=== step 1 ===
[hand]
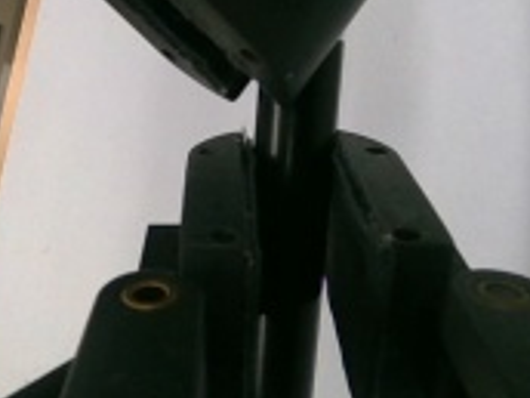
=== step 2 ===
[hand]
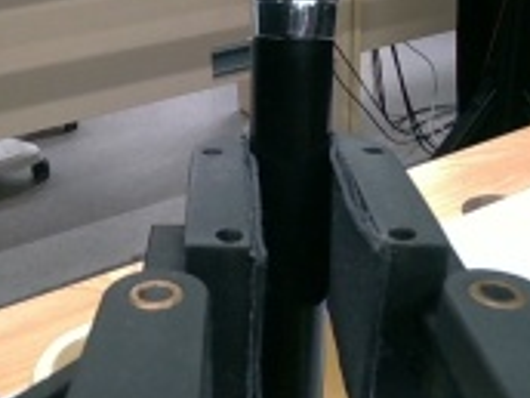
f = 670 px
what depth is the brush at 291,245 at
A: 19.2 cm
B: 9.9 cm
B
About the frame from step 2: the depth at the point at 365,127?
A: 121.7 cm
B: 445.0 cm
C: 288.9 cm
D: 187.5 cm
D
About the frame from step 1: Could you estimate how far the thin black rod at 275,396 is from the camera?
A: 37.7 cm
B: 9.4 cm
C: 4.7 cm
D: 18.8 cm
B
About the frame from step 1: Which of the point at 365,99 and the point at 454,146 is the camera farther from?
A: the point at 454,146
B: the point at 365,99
B
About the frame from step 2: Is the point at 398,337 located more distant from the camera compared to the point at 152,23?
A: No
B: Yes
A
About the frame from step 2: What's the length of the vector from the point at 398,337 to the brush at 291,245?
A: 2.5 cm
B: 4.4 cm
A
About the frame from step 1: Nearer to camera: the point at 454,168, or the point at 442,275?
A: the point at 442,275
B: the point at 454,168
A
